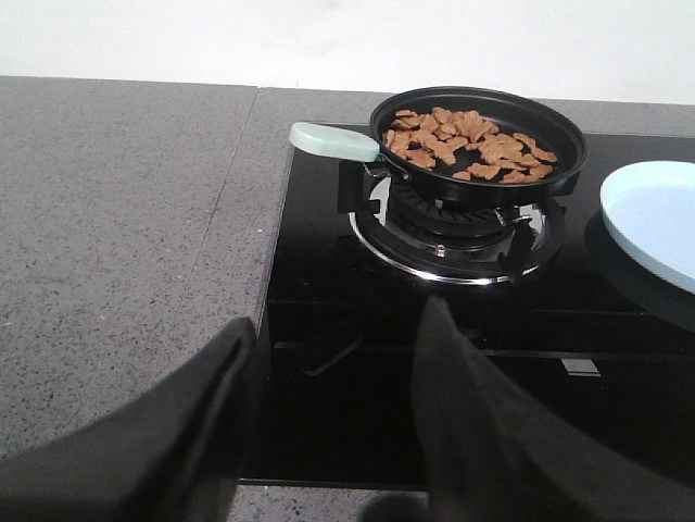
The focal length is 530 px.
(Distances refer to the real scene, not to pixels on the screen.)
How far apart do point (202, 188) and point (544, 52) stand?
0.443 m

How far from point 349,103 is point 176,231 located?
296 mm

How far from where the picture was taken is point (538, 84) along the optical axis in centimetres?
67.8

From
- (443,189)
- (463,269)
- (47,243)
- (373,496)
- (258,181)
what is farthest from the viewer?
(258,181)

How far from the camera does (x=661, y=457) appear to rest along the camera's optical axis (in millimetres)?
297

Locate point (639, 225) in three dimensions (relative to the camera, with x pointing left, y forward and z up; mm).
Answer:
(-248, 458, 10)

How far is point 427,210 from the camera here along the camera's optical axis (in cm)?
41.7

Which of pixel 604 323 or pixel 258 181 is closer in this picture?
pixel 604 323

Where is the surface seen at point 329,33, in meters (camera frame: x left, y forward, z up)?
(0.023, 0.642, 0.244)

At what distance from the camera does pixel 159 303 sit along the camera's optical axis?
380 mm

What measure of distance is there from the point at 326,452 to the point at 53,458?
9.71 inches

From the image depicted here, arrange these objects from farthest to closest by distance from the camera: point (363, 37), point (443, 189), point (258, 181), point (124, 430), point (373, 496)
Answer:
point (363, 37)
point (258, 181)
point (443, 189)
point (373, 496)
point (124, 430)

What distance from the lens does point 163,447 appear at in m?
0.069

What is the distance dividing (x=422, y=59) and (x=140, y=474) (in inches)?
25.88

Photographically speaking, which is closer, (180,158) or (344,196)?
(344,196)

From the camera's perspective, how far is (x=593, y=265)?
0.422 metres

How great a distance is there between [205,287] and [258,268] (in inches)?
1.68

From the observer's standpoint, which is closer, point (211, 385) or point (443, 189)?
point (211, 385)

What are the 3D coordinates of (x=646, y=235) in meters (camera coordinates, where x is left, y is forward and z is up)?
(-0.250, 0.449, 0.001)

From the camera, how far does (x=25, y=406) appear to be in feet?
1.030

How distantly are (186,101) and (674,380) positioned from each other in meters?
0.563

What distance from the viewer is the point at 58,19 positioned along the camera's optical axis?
0.633 meters

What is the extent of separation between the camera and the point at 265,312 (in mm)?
374
